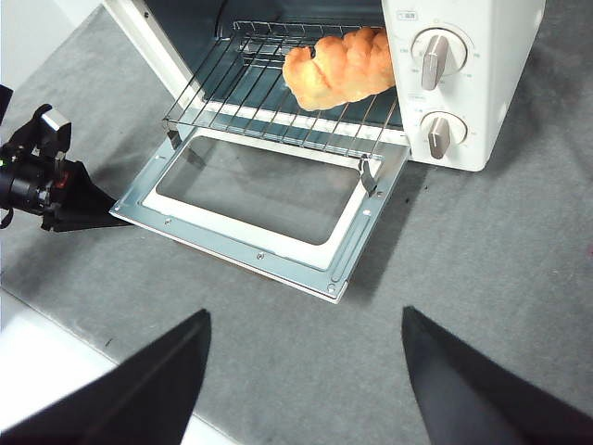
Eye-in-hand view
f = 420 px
Break down the path from the hand to the rack at 237,93 into its three gripper-frame parts.
Answer: Move the gripper 8.1 cm to the left, 3.3 cm up and 42.9 cm forward.
From this vantage point, how far off is the knob at 439,50?
Answer: Estimated at 26.4 cm.
How should I move, left or right, to get my gripper in line with the knob at 439,50?
Answer: For the knob at 439,50, it's right.
Estimate the left/right move needed to align the gripper with the bread at 350,69.
Answer: 3.9 cm to the right.
Moving forward 17 cm along where it's aimed, does the hand stay short of the bread at 350,69? Return a boolean.
Answer: true
